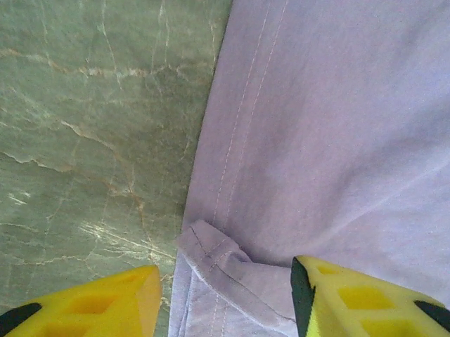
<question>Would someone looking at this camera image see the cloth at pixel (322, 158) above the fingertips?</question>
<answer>Yes.</answer>
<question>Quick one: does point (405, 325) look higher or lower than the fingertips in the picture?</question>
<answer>Point (405, 325) is lower in the picture.</answer>
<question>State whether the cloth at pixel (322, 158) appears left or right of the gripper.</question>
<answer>The cloth at pixel (322, 158)? right.</answer>
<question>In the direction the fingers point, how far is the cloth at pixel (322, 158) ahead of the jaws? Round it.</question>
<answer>Something like 6 cm.</answer>
